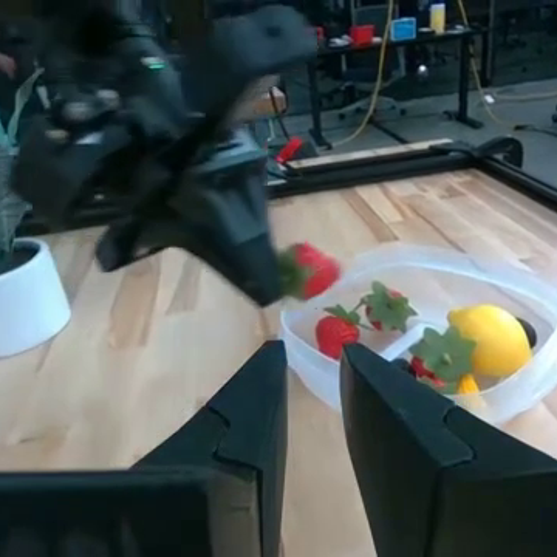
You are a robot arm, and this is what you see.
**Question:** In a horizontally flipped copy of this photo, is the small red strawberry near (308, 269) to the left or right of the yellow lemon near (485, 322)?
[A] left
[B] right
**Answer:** B

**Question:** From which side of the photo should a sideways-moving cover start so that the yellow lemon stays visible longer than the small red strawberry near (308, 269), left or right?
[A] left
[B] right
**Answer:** A

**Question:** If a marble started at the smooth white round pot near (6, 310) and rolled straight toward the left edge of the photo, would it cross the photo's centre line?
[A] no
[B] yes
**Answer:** A

